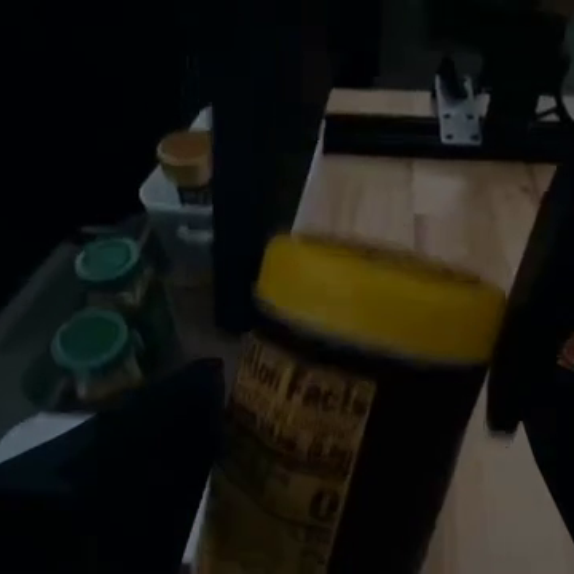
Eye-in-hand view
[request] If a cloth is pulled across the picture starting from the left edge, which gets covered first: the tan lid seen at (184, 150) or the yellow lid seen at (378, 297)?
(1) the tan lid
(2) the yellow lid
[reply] (1)
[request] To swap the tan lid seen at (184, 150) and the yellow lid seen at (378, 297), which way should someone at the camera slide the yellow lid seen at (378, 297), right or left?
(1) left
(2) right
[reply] (1)
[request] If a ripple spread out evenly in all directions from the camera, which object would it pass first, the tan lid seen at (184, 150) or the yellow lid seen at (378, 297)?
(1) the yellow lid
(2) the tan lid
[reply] (1)
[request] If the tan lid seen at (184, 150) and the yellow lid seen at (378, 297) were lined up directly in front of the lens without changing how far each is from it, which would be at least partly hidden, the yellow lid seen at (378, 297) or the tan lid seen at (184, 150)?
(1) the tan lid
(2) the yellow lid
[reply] (1)
